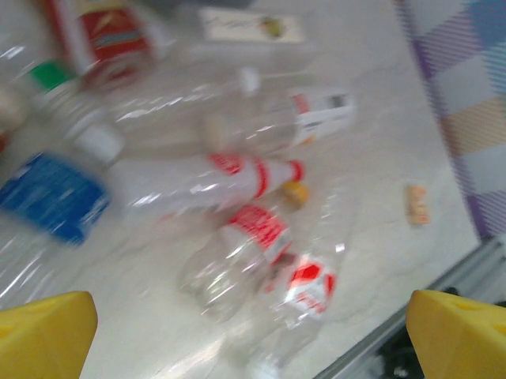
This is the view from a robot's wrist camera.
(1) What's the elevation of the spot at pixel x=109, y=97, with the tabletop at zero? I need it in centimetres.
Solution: 4.3
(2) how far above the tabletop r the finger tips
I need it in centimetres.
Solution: 21.1
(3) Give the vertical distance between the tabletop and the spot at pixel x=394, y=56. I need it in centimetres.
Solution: 0.0
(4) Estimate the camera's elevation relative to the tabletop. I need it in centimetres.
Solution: 29.6
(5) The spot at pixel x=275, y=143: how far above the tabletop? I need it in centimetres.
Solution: 4.1
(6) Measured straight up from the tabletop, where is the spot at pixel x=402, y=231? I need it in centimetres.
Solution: 0.0
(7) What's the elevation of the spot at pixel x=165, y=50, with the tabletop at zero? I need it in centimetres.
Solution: 3.6
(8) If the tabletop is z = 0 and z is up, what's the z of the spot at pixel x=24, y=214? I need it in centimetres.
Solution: 6.3
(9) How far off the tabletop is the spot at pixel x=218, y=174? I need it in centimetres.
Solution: 5.1
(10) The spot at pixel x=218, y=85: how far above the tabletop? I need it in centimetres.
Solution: 4.3
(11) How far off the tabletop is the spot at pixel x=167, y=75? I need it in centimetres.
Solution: 4.1
